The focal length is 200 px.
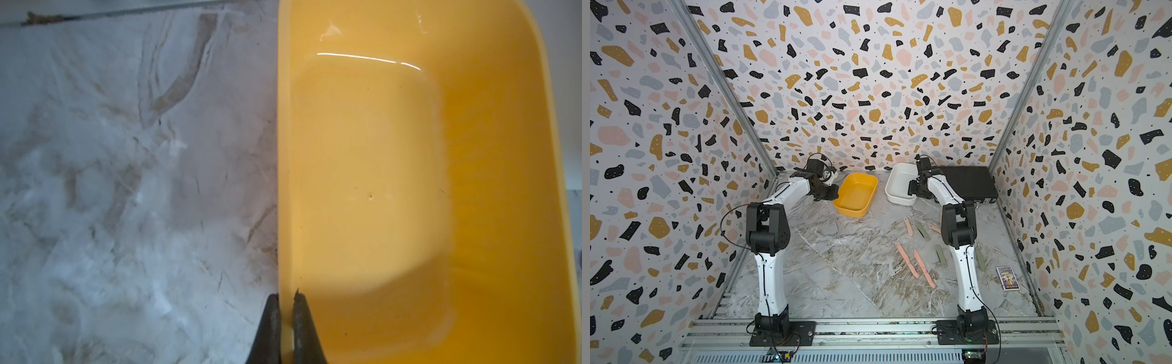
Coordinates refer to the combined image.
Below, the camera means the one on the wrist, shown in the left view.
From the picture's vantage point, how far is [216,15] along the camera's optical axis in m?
0.154

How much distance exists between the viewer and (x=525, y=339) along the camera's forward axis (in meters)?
0.128

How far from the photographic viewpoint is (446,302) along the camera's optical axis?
16.5 cm

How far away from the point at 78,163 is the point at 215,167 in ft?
0.275

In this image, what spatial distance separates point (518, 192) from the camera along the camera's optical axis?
0.132m

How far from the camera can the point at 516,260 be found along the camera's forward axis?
5.21 inches

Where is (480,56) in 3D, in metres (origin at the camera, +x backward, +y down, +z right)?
(-0.142, -0.087, 0.134)

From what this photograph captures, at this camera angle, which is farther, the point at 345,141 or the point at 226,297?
the point at 345,141

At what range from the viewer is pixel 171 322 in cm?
13.6

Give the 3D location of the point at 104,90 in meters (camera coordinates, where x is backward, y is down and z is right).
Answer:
(-0.137, -0.062, -0.122)

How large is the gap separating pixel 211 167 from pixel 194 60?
2.93 inches

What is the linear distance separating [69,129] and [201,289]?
0.425 feet

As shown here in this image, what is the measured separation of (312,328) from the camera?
72 millimetres

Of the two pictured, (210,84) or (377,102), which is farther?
(377,102)

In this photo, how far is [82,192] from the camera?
5.14 inches

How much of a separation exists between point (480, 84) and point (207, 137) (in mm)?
199
